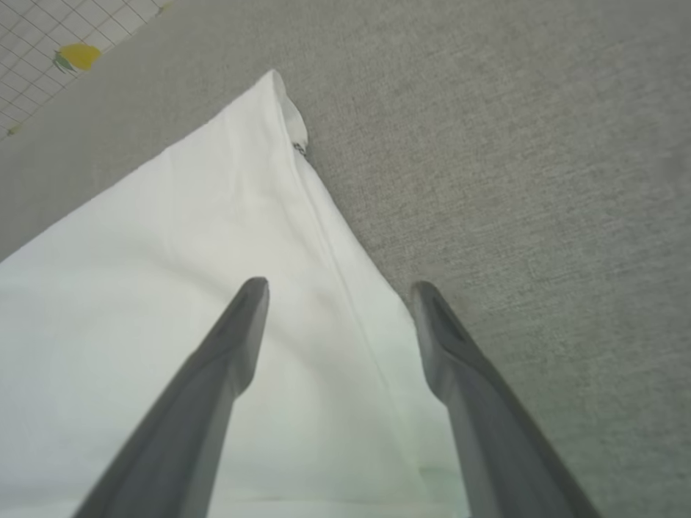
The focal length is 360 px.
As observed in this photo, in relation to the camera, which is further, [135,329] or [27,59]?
[27,59]

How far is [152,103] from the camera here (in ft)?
0.747

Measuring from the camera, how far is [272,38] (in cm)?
19.8

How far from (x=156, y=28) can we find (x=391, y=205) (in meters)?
0.265

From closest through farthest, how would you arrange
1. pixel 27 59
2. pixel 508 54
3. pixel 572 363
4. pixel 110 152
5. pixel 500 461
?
pixel 500 461, pixel 572 363, pixel 508 54, pixel 110 152, pixel 27 59

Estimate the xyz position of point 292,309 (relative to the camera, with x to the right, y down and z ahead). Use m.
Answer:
(-0.020, 0.019, 0.136)

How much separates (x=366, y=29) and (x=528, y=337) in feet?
0.502

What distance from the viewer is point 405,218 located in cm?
13.7

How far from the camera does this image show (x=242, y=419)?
0.135 metres

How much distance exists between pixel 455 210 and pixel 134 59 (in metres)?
0.278

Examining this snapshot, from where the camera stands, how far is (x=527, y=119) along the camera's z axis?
0.131m

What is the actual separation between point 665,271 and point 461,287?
5.6 cm

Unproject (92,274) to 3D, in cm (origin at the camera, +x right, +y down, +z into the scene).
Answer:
(-13.2, 0.8, 18.1)

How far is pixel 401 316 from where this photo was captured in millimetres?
126

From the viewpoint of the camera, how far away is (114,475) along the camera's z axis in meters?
0.053

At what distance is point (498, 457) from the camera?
63 millimetres

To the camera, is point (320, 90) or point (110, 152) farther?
point (110, 152)

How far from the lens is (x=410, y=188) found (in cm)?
14.0

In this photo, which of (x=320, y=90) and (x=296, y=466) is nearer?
(x=296, y=466)

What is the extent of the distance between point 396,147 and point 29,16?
990 mm

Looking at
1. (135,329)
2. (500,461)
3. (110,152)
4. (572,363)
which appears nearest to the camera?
(500,461)

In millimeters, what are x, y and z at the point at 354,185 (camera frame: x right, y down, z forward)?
(4, -30, 148)

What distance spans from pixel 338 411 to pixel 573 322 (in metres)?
0.079
